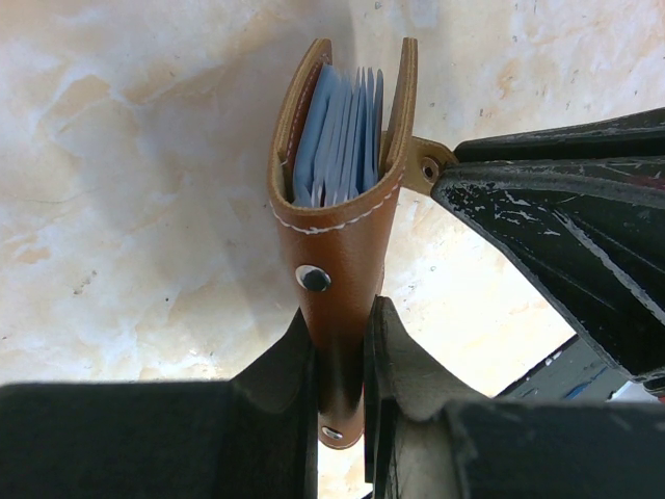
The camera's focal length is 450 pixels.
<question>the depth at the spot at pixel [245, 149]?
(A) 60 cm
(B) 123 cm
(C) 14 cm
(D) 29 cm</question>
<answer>C</answer>
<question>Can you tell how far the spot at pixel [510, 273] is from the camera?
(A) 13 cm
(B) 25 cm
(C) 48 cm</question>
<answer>B</answer>
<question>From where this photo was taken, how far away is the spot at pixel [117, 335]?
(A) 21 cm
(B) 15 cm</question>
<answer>B</answer>
